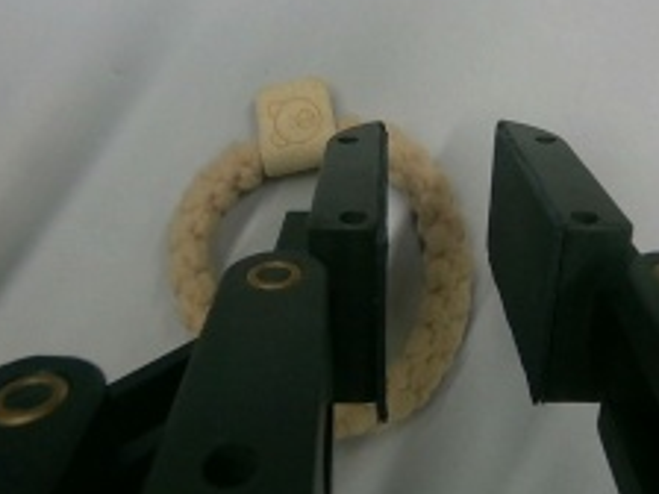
From the image, the width of the little tag is estimated at 0.6in.
